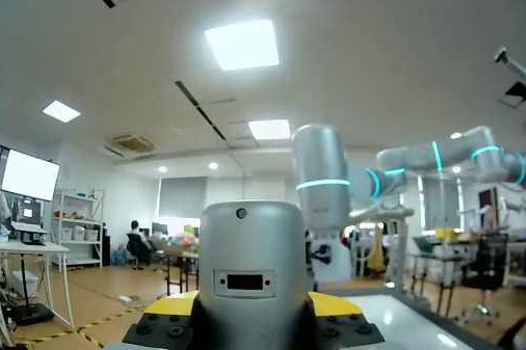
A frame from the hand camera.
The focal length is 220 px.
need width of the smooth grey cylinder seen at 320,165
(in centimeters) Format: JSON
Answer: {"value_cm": 9.2}
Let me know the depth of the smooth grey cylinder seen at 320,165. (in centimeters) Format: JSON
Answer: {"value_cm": 36.2}
